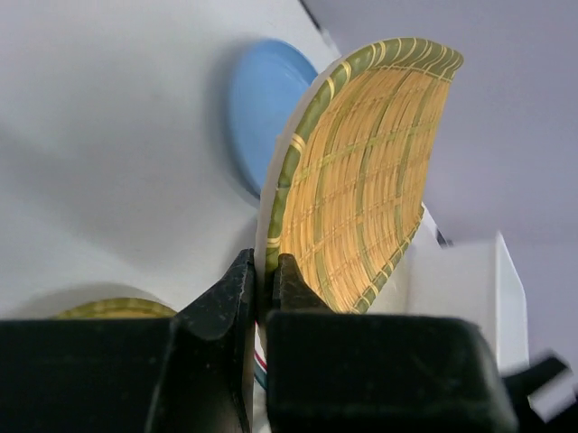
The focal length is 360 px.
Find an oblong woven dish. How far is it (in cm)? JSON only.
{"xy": [117, 307], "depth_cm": 24.0}
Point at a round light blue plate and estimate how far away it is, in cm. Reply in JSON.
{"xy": [274, 74], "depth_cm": 42.0}
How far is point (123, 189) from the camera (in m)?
0.270
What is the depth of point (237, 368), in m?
0.072
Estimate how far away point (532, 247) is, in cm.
90.4
